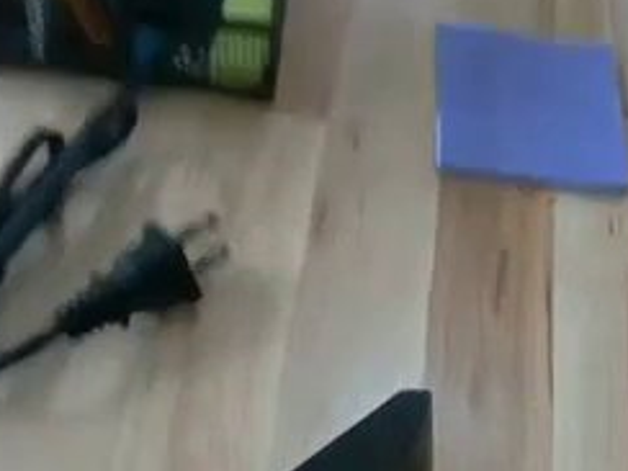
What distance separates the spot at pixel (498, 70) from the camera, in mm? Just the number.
337
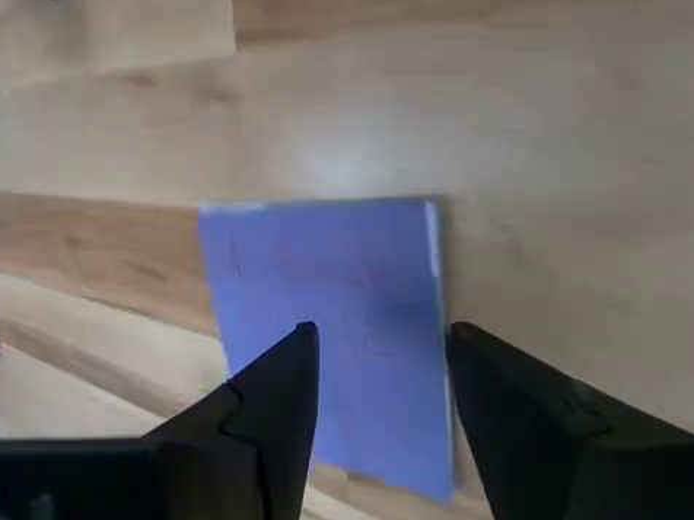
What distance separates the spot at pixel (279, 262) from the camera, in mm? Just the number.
135
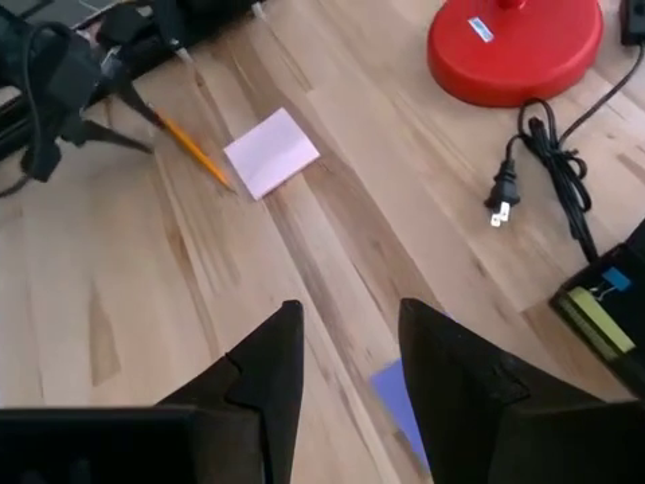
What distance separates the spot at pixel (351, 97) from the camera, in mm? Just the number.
446
